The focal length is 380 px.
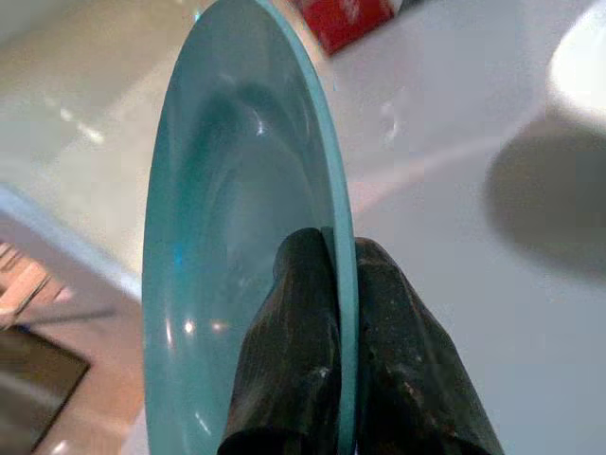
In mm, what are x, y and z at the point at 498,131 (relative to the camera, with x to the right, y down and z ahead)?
(133, -62, 258)

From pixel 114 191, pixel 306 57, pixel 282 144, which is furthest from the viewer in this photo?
pixel 114 191

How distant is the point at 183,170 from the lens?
7.91 inches

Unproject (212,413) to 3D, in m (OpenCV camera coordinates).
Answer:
(-0.043, 0.091, 0.181)

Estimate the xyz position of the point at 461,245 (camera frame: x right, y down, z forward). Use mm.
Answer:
(90, 12, 214)

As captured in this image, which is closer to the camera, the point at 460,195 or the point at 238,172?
the point at 238,172

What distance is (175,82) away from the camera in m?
0.174

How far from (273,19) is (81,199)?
13.67 inches

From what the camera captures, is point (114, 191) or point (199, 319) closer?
point (199, 319)

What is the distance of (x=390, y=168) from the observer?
0.315 meters

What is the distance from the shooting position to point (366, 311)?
0.211ft

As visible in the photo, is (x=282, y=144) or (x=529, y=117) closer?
(x=282, y=144)

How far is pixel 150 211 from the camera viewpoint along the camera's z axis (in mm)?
216

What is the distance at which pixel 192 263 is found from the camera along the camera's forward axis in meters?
0.208

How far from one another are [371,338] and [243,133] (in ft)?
0.380

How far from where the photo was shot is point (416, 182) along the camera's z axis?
0.917ft

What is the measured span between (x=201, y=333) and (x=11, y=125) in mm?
293

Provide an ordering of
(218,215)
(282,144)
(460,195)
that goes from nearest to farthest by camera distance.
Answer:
(282,144), (218,215), (460,195)

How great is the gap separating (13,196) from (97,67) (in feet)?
0.583

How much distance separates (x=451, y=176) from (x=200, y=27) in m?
0.186

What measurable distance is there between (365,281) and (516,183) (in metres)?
0.188

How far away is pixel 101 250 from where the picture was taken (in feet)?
1.207

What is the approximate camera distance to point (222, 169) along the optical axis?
0.583ft
